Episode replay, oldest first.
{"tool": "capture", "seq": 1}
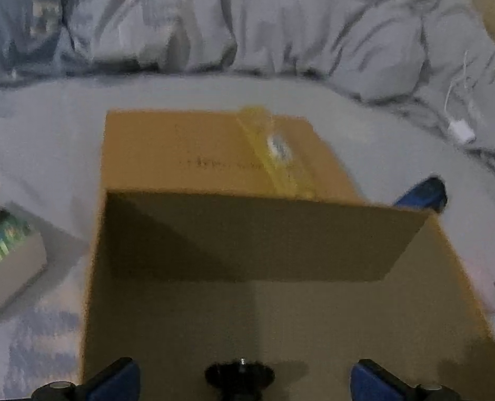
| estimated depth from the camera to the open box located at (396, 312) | 36.9 centimeters |
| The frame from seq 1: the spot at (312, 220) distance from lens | 31.9 centimeters |
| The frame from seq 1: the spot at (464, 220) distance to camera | 55.9 centimeters |
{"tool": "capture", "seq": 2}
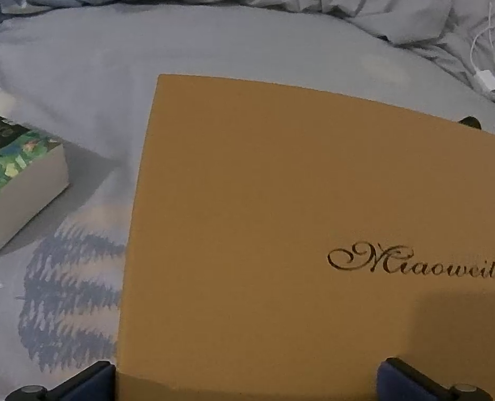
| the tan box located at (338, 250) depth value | 16.6 centimeters |
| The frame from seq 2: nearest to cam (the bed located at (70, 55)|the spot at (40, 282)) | the spot at (40, 282) |
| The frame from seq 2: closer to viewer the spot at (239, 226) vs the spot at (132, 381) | the spot at (132, 381) |
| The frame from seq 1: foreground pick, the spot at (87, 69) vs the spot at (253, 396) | the spot at (253, 396) |
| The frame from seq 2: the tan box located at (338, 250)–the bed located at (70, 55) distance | 45.7 centimeters |
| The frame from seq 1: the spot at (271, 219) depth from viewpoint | 31.2 centimeters |
